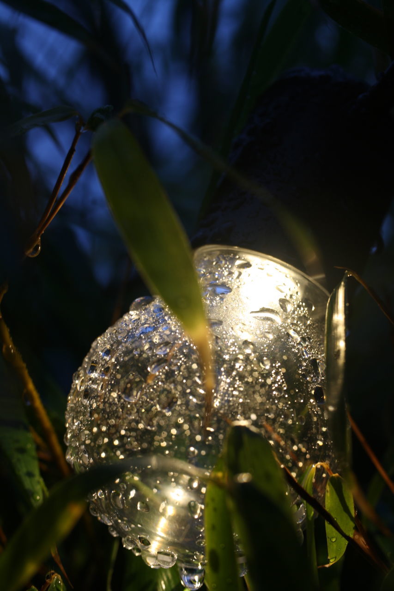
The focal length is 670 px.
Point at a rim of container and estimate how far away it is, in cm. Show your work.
Location: (260, 256)
Edge pixels: (198, 246), (329, 293)
Size in the image = sqrt((329 - 198)^2 + (293 - 246)^2) = 139 px
Actual size ≈ 3.2 cm
Distance = focal length * actual size / size in the image = 670 * 3.2 / 139 = 15.4 cm
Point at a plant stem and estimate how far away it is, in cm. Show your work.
Location: (56, 185)
Edge pixels: (27, 251), (82, 122)
Size in the image = sqrt((82 - 27)^2 + (251 - 122)^2) = 140 px
Actual size ≈ 2.9 cm
Distance = focal length * actual size / size in the image = 670 * 2.9 / 140 = 13.9 cm
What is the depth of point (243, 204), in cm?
17.2
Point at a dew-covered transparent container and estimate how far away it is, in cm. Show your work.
Location: (170, 399)
Edge pixels: (106, 522), (297, 272)
Size in the image = sqrt((297 - 106)^2 + (522 - 272)^2) = 315 px
Actual size ≈ 6.0 cm
Distance = focal length * actual size / size in the image = 670 * 6.0 / 315 = 12.8 cm
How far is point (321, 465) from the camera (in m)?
0.13
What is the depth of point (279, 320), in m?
0.14
